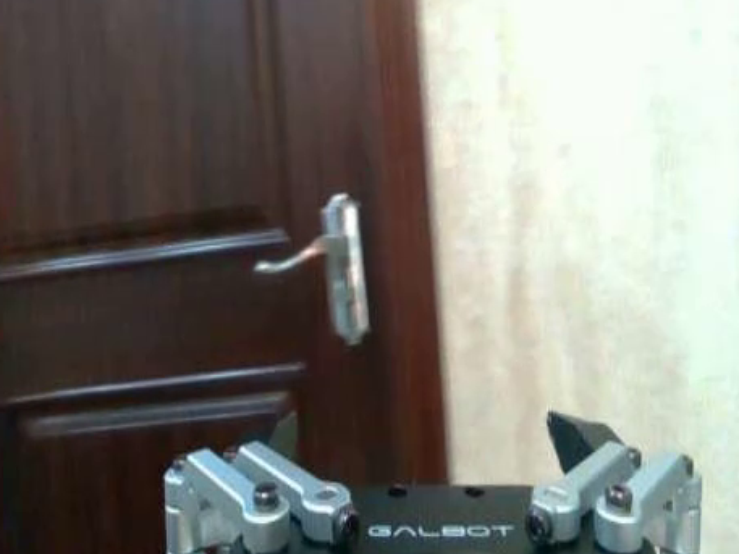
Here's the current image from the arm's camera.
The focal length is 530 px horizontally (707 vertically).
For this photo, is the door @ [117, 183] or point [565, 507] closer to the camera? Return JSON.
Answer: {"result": "point [565, 507]"}
